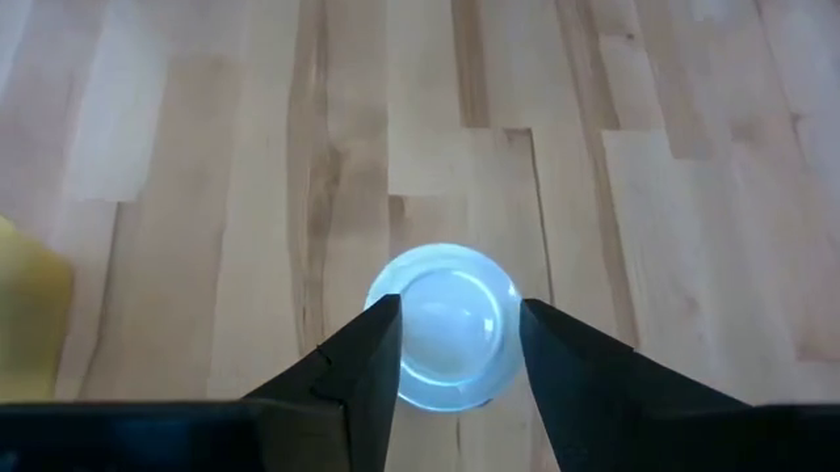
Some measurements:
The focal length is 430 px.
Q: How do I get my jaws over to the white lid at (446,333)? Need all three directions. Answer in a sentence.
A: Along the gripper's own axes, the white lid at (446,333) is offset from the fingertips by 0.4 cm to the left, 0.8 cm down and 0.4 cm forward.
